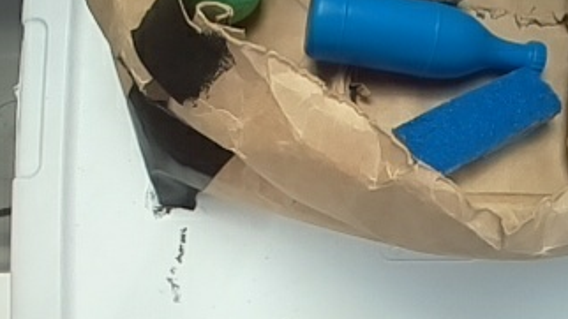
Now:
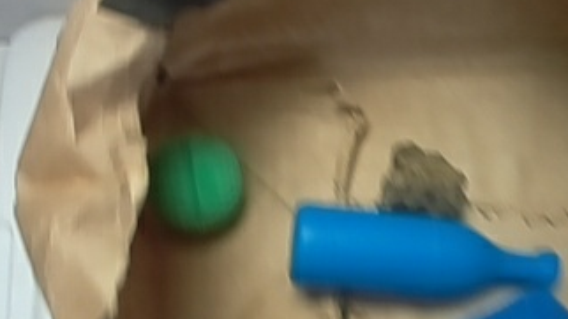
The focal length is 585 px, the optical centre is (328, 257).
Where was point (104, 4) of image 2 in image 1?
out of view
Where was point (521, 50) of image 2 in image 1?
out of view
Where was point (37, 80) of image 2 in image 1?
out of view
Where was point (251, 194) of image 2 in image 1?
out of view
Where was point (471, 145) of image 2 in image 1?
out of view
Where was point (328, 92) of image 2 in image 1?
out of view
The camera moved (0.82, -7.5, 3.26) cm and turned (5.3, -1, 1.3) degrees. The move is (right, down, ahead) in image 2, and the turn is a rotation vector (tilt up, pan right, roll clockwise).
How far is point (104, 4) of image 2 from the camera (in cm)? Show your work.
Match in image 1: out of view, so can't triangulate
Estimated depth ≈ 16.2 cm
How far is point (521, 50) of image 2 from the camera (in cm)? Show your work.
Match in image 1: out of view, so can't triangulate
Estimated depth ≈ 26.6 cm
